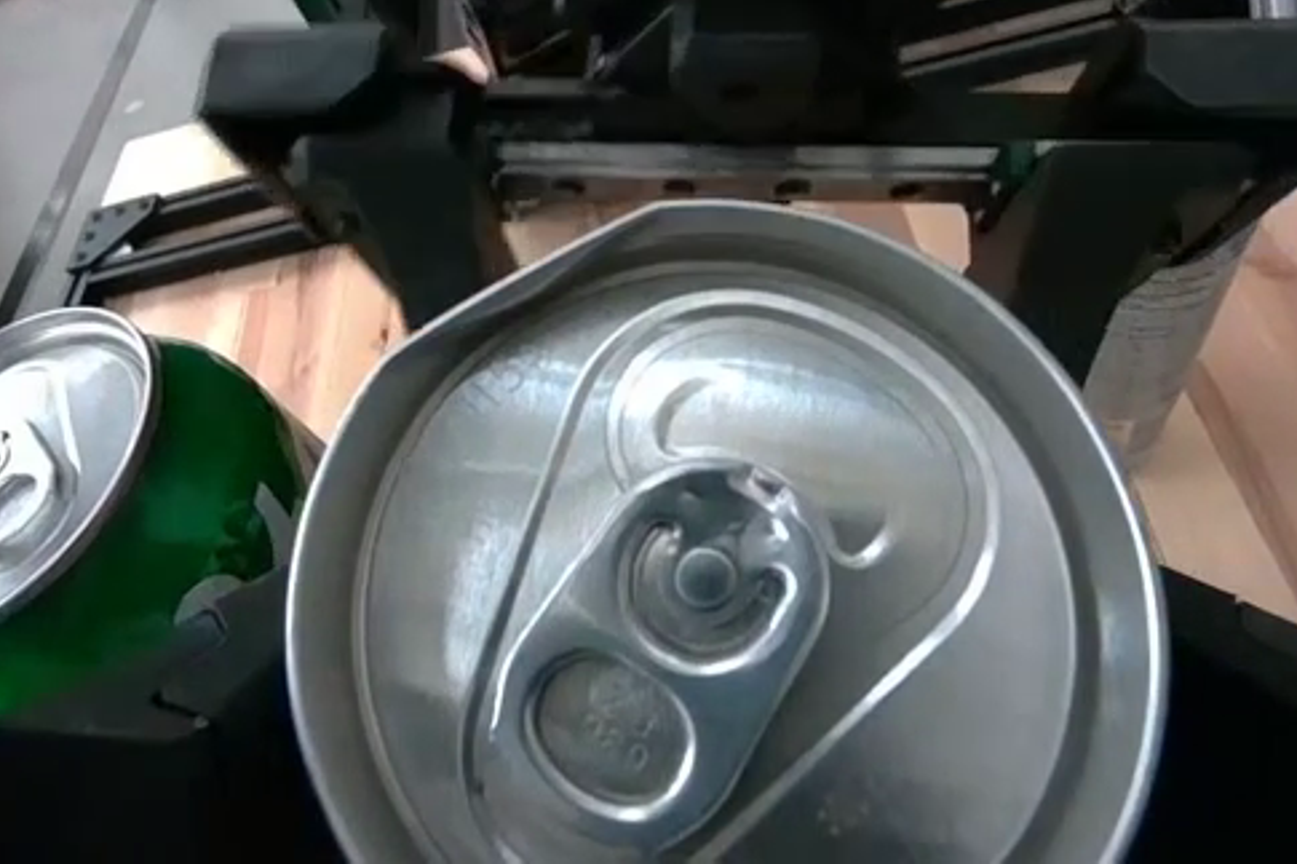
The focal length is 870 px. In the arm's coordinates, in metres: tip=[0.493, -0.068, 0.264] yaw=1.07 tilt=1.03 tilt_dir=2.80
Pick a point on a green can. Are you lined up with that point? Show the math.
Green can: at (1, 517)
Spot straight below the gripper: (701, 540)
Gap right in the picture: about -0.086 m
Gap up in the picture: about 0.003 m
Picture right, in the arm's axes = (cos(yaw), sin(yaw)) = (cos(1.07), sin(1.07)) = (0.480, 0.877)
Picture up, in the arm's axes = (-sin(yaw), cos(yaw)) = (-0.877, 0.480)
Move = gap right * picture right + gap up * picture up = -0.086 * (0.480, 0.877) + 0.003 * (-0.877, 0.480) = (-0.044, -0.074) m
New position = tip + move = (0.493, -0.068) + (-0.044, -0.074) = (0.449, -0.142) m
Length of the move = sqrt((-0.044)^2 + (-0.074)^2) = 0.086 m
Lined up (within 0.02 m)? 0.086 >= 0.02, so no
